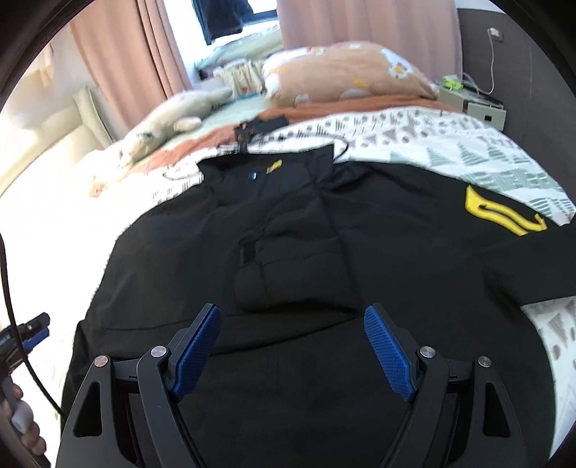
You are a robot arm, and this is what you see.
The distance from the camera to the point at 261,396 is 14.3 centimetres.
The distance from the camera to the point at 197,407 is 14.0 centimetres.
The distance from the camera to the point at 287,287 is 20.1 centimetres.
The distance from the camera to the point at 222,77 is 101.5 centimetres.
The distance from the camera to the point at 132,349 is 18.6 centimetres.
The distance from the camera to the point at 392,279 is 18.8 centimetres.
